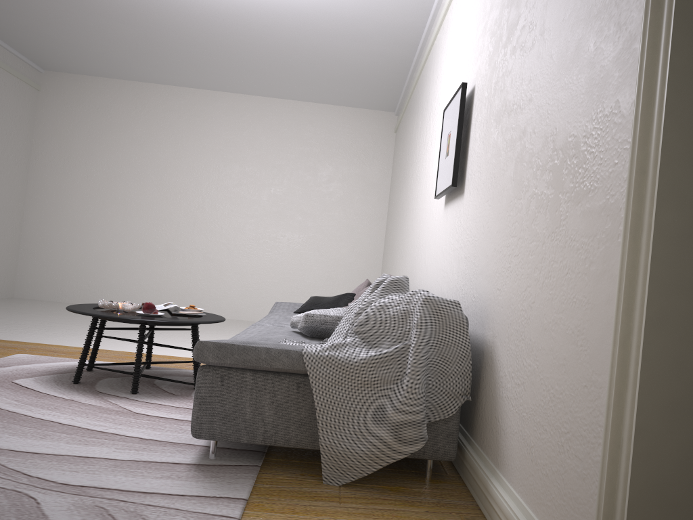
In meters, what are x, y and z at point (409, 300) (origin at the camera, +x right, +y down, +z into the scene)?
(0.16, 0.17, 2.48)

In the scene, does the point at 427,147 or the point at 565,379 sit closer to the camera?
the point at 565,379

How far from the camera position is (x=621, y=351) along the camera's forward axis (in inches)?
50.1

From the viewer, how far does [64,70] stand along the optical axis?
8.35m

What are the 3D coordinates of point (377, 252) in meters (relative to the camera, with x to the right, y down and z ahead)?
(0.10, -0.12, 8.65)

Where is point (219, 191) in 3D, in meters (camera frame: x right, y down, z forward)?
(-2.15, -0.98, 8.55)

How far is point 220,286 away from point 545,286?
720 centimetres

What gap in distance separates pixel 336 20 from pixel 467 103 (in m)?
2.85

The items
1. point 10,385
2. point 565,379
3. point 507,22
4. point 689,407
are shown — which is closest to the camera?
point 689,407

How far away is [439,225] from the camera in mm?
3946

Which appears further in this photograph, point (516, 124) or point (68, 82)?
point (68, 82)

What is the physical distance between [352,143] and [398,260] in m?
2.88

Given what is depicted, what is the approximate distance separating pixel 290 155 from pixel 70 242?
3312 millimetres

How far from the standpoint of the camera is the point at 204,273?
851 centimetres

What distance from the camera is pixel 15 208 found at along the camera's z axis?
815cm

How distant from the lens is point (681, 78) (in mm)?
1238

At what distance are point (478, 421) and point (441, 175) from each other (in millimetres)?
1692

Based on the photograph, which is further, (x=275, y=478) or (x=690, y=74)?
(x=275, y=478)

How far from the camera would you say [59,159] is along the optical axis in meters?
8.43

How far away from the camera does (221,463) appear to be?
7.83ft

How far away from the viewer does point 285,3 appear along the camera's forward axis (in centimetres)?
548

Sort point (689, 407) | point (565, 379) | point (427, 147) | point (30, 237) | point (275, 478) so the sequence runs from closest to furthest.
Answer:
1. point (689, 407)
2. point (565, 379)
3. point (275, 478)
4. point (427, 147)
5. point (30, 237)

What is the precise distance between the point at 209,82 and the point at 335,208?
2.43m
